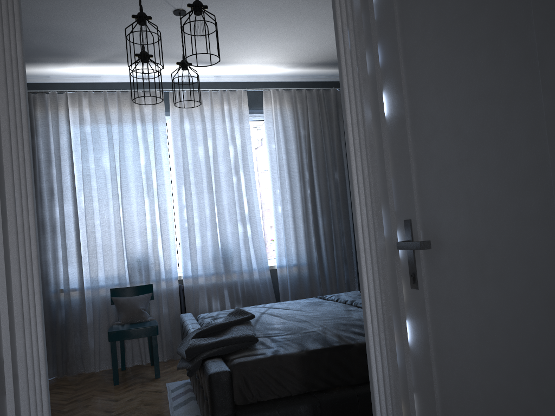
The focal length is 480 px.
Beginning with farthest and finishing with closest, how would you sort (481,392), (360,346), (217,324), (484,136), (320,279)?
(320,279) → (217,324) → (360,346) → (481,392) → (484,136)

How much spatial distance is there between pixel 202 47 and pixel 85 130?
1439 millimetres

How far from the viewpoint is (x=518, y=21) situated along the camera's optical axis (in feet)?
3.25

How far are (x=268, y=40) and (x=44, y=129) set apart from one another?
234 centimetres

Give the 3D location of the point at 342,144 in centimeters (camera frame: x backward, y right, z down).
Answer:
(-553, 75, -82)

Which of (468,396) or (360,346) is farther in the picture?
(360,346)

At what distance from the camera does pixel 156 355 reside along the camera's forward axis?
168 inches

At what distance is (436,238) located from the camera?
1.33 m

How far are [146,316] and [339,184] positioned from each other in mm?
2507

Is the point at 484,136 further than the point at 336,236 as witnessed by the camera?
No

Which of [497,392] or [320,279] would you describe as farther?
[320,279]

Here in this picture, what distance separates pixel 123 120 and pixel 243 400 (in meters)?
3.47

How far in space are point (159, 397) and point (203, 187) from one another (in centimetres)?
218

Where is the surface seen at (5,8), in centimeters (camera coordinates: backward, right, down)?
(-132, -75, -57)

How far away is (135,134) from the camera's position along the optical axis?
192 inches

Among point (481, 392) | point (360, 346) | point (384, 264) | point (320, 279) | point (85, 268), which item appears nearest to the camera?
point (481, 392)

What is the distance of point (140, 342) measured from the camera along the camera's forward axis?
15.6 feet

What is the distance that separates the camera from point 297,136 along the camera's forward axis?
536 centimetres

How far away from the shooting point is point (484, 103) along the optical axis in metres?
1.11

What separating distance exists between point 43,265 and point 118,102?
1768mm

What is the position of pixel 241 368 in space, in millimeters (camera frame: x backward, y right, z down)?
(-2361, -174, 752)

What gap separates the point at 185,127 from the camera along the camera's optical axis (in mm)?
5071

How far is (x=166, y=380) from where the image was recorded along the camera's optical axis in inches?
164
